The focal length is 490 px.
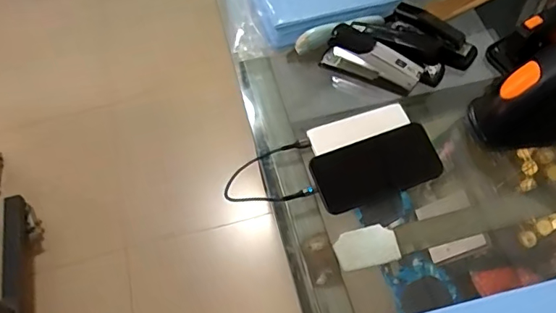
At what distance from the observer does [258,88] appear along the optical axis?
74.4cm

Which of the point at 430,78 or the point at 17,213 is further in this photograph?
the point at 17,213

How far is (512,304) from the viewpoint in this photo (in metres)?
0.534

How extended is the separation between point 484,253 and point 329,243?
886 millimetres

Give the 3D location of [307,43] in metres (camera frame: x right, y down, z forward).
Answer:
(0.044, -0.170, 0.731)

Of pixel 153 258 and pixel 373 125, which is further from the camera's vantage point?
pixel 153 258

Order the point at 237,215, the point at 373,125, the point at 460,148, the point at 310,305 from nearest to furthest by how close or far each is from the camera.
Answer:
the point at 310,305
the point at 373,125
the point at 460,148
the point at 237,215

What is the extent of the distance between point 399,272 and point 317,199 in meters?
0.846

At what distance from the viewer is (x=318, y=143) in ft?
2.188

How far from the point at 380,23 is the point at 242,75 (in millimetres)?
228

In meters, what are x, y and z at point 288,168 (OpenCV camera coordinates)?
(0.014, 0.016, 0.671)

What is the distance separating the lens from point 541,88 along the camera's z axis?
1.864 feet

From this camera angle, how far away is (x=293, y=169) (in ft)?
2.203

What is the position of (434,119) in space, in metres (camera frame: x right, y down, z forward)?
(0.492, -0.115, 1.535)

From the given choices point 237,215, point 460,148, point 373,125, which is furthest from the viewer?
point 237,215

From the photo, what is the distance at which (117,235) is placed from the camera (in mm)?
1626

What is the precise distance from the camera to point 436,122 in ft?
5.025

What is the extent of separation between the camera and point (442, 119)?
152.0cm

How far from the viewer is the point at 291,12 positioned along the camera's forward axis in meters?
0.887

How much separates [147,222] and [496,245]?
42.69 inches

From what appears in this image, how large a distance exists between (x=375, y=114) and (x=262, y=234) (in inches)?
39.42

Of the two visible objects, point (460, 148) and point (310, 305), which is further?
point (460, 148)

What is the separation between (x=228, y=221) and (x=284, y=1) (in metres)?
0.905
